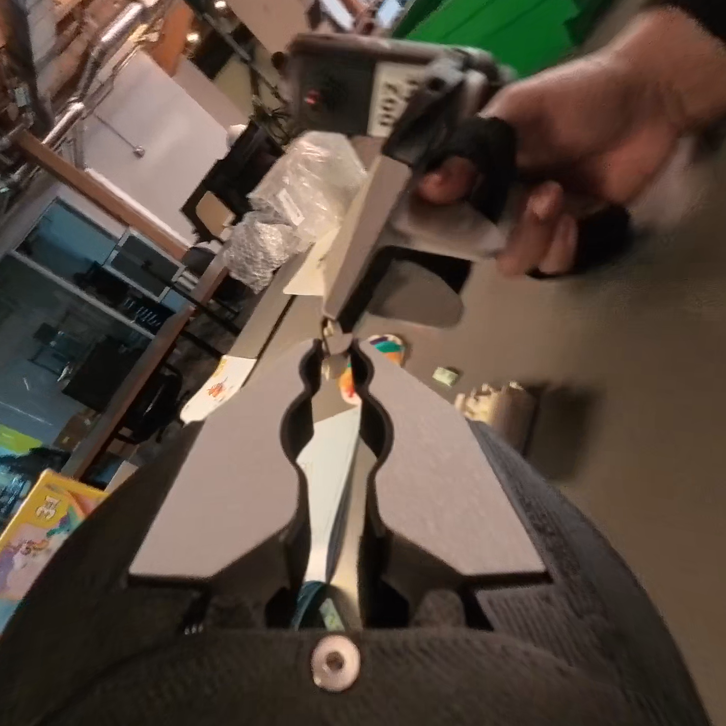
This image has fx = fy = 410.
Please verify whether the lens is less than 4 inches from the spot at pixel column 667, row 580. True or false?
false
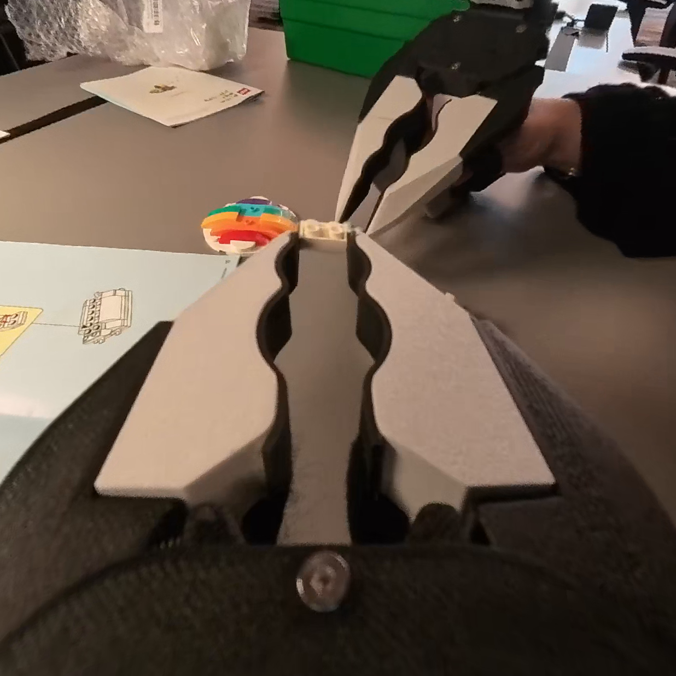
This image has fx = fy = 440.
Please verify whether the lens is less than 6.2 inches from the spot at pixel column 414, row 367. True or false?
true
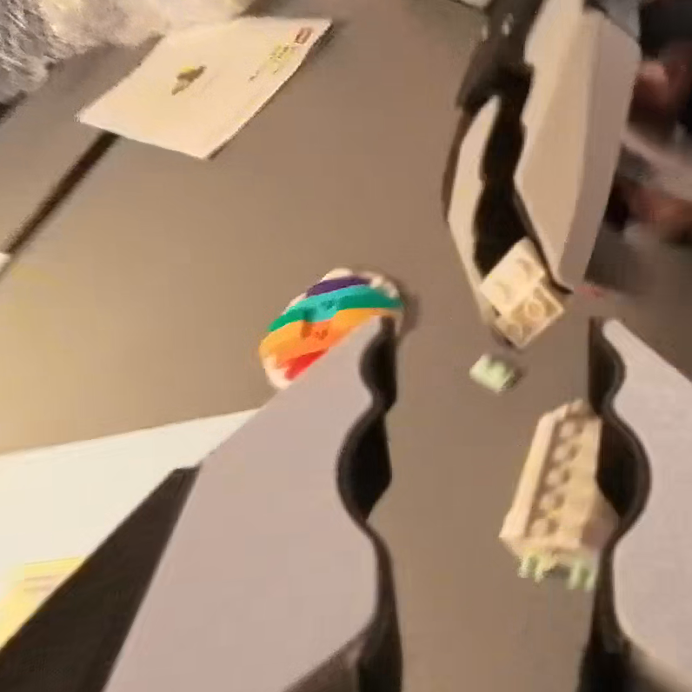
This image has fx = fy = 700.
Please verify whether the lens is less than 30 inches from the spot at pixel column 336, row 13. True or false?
true
